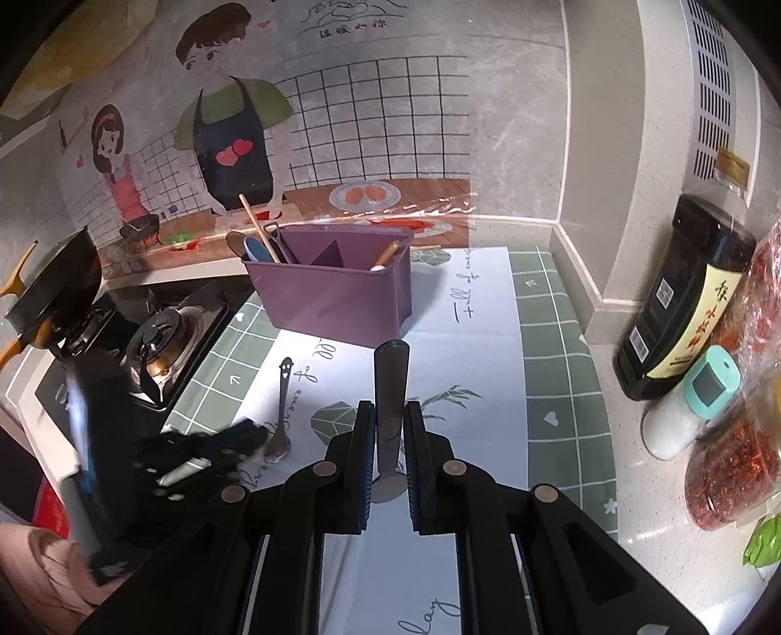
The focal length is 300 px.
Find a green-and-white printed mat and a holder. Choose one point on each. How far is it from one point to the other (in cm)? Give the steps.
Green-and-white printed mat: pixel (551, 352), depth ≈ 29.3 cm
Holder: pixel (333, 298), depth ≈ 30.5 cm
Gap across the image ≈ 24.2 cm
Depth gap = 30.5 − 29.3 = 1.2 cm
Total distance = √(gap across the image² + depth gap²) = √(24.2² + 1.2²) = 24.2 cm
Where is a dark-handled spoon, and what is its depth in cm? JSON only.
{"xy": [391, 375], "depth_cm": 11.2}
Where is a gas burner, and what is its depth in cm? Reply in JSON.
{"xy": [160, 343], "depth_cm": 35.3}
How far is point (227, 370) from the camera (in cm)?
33.1
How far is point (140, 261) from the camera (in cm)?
61.1
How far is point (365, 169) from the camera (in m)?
0.412
